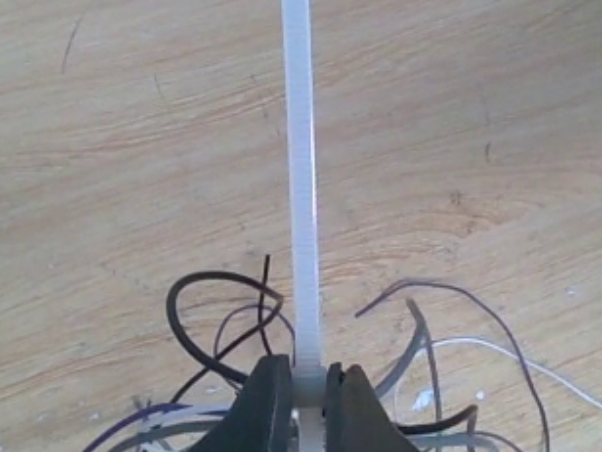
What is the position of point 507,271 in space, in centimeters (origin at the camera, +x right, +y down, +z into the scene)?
(12.8, 2.8, 47.1)

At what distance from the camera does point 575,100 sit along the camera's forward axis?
0.530 meters

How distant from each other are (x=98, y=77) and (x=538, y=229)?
29.0 cm

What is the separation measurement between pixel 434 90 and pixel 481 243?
0.360 feet

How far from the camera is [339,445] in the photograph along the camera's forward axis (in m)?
0.096

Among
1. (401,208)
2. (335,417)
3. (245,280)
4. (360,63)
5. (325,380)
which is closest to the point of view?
(335,417)

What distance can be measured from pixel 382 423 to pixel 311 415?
0.013 m

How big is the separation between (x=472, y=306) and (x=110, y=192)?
0.736ft

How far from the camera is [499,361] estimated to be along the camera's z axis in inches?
17.59

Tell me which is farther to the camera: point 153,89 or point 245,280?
point 153,89

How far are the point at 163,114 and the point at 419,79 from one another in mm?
170

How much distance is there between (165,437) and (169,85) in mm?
216

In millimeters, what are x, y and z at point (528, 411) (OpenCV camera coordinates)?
(133, 109, 437)

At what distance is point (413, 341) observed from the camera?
443 millimetres

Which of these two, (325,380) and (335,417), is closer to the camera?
(335,417)

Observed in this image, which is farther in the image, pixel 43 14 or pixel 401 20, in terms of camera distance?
pixel 401 20

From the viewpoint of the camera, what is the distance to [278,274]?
447 millimetres

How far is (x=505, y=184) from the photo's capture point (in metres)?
0.495

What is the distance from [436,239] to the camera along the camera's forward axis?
0.472 meters

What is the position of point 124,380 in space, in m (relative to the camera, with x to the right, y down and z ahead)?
(-0.095, 0.084, 0.409)

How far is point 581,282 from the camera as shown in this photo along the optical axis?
18.72 inches

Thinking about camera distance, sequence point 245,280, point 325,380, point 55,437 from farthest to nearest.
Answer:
1. point 245,280
2. point 55,437
3. point 325,380

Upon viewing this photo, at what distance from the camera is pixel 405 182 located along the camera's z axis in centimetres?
48.4
